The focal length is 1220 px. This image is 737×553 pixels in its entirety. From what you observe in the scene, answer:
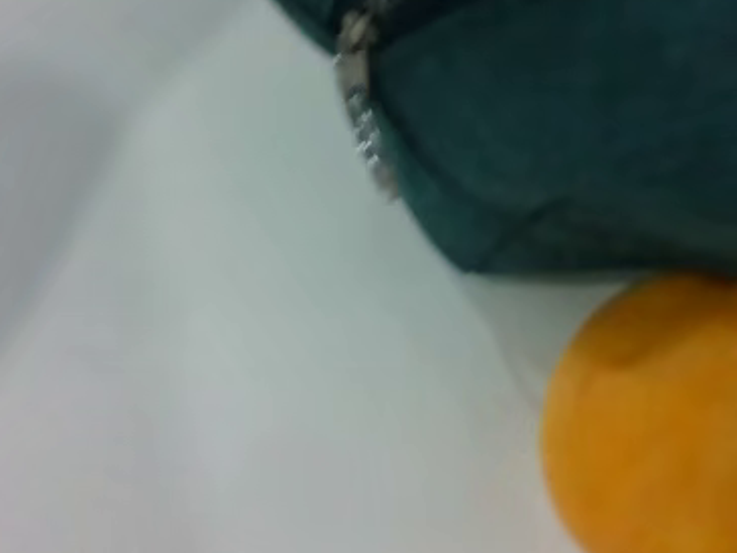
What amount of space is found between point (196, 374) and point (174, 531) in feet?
0.131

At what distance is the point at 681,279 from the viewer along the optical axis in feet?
0.809

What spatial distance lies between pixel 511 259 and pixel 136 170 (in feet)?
0.390

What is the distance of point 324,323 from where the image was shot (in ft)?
1.050

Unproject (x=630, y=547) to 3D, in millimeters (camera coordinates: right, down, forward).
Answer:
(52, 54, 241)

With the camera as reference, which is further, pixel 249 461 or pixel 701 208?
pixel 249 461

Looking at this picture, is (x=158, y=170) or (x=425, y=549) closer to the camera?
(x=425, y=549)

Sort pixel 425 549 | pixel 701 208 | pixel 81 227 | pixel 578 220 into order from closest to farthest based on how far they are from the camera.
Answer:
pixel 701 208, pixel 578 220, pixel 425 549, pixel 81 227

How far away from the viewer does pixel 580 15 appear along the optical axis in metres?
0.165

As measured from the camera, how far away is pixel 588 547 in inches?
9.97

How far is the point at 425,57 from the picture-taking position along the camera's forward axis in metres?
0.202

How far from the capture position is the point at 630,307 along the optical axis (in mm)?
254

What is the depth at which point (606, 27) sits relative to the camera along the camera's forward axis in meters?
0.162

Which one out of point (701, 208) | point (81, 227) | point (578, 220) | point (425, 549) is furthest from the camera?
point (81, 227)

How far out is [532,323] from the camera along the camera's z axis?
12.26 inches

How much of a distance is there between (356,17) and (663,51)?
0.234 feet

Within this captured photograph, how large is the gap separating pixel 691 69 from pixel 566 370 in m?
0.122

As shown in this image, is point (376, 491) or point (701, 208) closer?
point (701, 208)

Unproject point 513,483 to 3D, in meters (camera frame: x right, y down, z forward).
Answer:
(0.035, 0.050, 0.296)

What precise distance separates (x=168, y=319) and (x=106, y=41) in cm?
9.3

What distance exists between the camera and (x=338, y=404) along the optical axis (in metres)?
0.311

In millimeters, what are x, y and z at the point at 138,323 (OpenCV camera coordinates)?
(-60, 12, 327)

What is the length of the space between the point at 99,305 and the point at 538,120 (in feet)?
0.584
